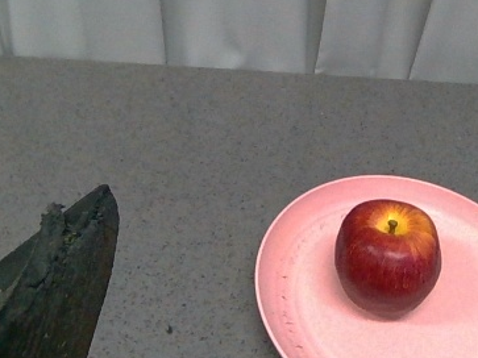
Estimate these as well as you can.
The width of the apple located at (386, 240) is 7 cm.
